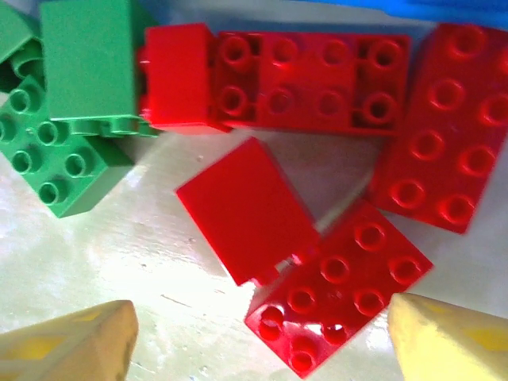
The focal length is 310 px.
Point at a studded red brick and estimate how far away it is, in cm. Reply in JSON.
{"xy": [341, 294], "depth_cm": 10.7}
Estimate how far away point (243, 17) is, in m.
0.122
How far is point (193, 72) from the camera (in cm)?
9.6
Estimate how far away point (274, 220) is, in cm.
9.7
